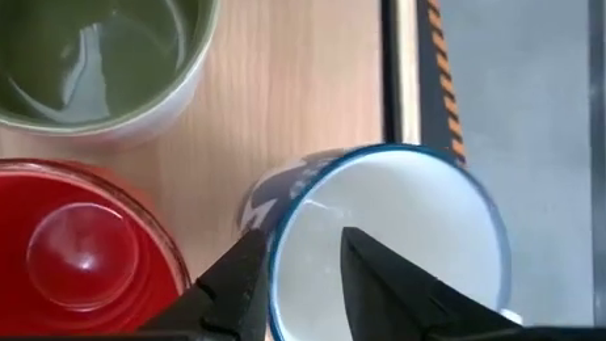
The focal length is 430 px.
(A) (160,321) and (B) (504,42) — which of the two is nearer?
(A) (160,321)

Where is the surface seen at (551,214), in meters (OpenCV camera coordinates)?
(0.821, 0.147, 1.479)

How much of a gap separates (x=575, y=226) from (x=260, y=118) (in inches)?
62.61

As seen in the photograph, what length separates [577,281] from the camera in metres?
1.523

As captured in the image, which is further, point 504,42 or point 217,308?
point 504,42

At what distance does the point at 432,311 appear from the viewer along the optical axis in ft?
0.218

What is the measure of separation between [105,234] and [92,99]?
0.067m

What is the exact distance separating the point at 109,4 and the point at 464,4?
1.372 meters

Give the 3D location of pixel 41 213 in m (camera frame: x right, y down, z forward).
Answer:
(-0.119, 0.019, 0.183)

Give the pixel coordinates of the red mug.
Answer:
(12,266)

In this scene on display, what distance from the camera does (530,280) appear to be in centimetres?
145.8

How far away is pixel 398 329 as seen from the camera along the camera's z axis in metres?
0.072

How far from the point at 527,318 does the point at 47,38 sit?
1.628m

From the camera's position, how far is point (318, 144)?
26.0cm

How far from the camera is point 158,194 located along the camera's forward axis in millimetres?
234

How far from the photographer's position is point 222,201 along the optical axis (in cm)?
24.3

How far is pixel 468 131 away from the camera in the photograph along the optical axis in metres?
1.364

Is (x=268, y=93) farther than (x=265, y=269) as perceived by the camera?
Yes
